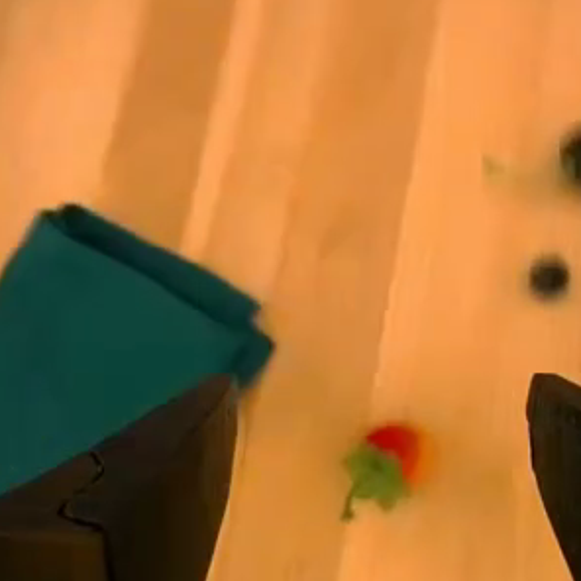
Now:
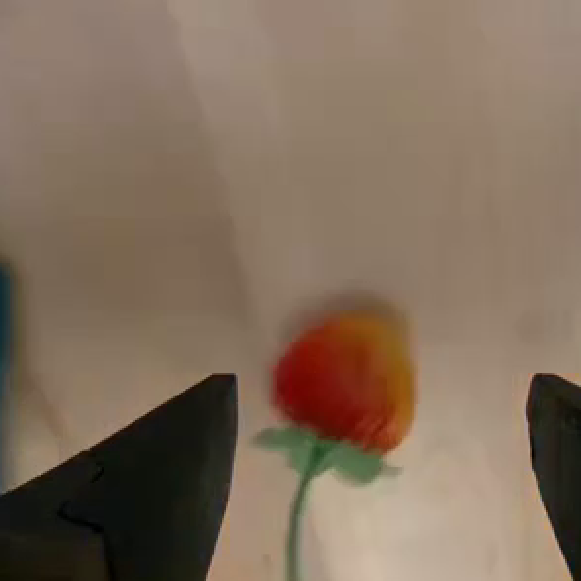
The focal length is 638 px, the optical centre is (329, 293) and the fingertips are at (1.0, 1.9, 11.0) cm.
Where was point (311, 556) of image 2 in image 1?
[347, 562]
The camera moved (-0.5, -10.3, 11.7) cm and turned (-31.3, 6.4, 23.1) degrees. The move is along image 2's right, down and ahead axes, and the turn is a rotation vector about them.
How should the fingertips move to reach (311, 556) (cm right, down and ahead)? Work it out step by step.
Same point in image 1: (347, 562)
Lens distortion: small
With the camera's turn undone = (347, 562) rotated by (31.3, -6.4, -23.1) degrees = (306, 194)
Disparity in y = 194 - 556 = -362 px
Pixels from centre = 194 - 293 = -99 px
Depth = (focal length · move down - pixels from centre · move ahead) / disparity = (638 · (-10.3) - (-99) · 11.7) / (-362) = (-6571.4 - (-1158.3)) / (-362) = -5413.1 / (-362) = 15.0 cm
Right of the camera = (x - centre x) · depth / focal length = (311 - 329) · 15.0 / 638 = -0.4 cm
Down from the camera = (y - centre y) · depth / focal length = (556 - 293) · 15.0 / 638 = 6.2 cm
From the fingertips = (right, down, depth) - fingertips = (-0.4, 6.2, 15.0) - (1.0, 1.9, 11.0) = (-1.4, 4.3, 4.0) cm
Between the fingers? no
